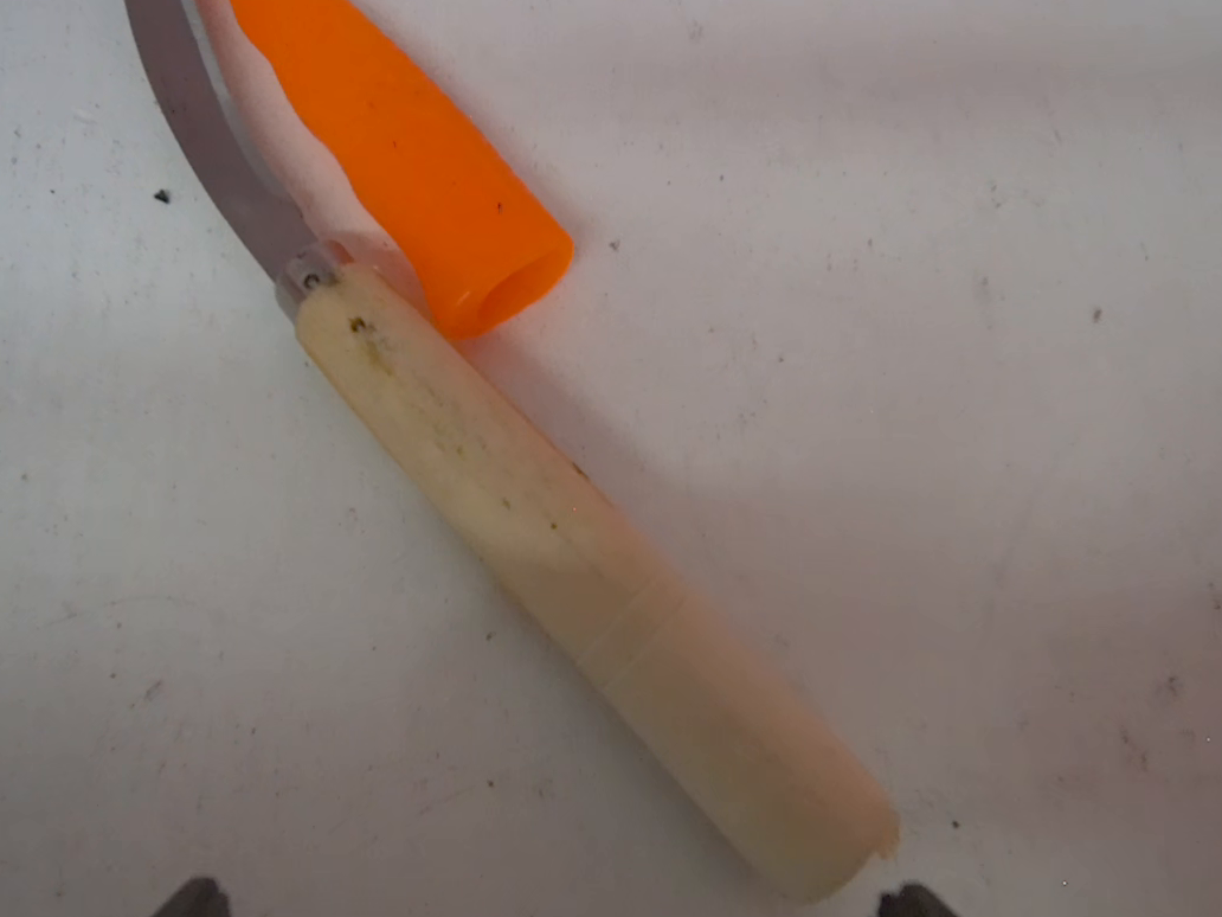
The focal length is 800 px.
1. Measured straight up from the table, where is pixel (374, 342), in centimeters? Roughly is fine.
2 cm
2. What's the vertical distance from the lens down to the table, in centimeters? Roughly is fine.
15 cm
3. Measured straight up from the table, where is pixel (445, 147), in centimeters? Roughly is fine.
2 cm
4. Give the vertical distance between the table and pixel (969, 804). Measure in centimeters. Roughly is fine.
0 cm
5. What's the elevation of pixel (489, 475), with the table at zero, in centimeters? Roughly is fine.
2 cm
